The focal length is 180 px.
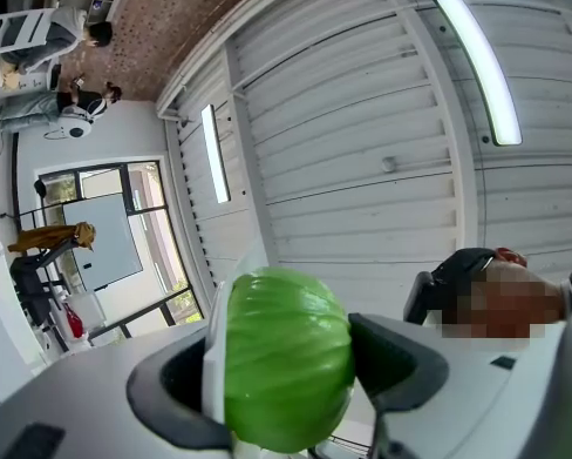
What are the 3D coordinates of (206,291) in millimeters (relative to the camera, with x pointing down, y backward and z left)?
(1242, -3261, 1583)

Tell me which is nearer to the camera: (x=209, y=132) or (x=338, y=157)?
(x=338, y=157)

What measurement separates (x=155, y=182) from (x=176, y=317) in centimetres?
270.2

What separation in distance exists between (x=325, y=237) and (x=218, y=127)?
211.0cm

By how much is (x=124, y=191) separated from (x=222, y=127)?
208.1 cm

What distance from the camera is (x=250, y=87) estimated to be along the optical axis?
1.811 meters

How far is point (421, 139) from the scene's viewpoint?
1119 mm

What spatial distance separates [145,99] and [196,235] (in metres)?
2.839

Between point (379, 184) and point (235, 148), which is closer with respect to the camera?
point (379, 184)

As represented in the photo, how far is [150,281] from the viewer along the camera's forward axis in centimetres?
275.4

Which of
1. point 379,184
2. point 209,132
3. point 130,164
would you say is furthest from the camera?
point 130,164

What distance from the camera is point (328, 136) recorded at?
59.84 inches

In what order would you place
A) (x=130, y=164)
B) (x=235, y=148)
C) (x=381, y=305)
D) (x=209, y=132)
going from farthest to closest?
1. (x=130, y=164)
2. (x=235, y=148)
3. (x=209, y=132)
4. (x=381, y=305)

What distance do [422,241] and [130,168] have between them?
436.1 centimetres

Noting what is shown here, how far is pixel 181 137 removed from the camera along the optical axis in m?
2.884

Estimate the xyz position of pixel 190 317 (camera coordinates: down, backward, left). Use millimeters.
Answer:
(1860, -3258, 2025)

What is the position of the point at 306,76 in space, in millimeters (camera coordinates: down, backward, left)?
(-1523, -1448, -202)

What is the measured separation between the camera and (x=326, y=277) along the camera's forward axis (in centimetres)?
191.4

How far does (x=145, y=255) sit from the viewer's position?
9.030 ft

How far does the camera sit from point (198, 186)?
9.380ft

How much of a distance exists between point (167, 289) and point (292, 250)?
2.719m

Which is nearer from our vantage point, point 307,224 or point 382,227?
point 382,227

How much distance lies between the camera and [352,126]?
138.4 centimetres
